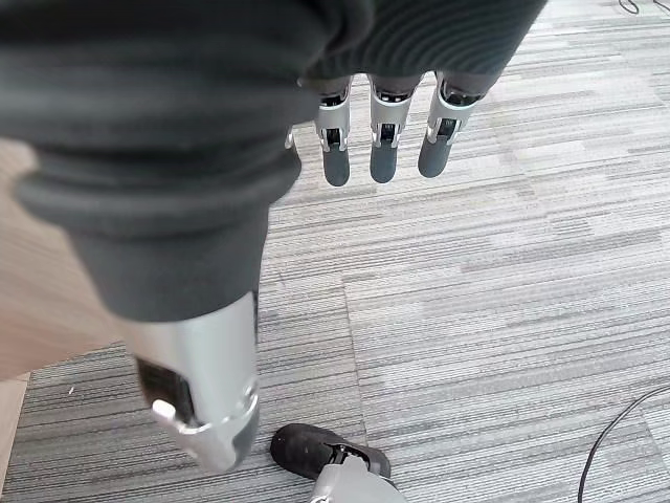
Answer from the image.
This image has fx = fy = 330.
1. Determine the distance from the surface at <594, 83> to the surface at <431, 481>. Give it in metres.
0.911 m.
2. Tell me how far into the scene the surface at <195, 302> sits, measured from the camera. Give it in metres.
0.061 m.
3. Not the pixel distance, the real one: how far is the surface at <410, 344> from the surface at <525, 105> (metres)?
0.612 m.
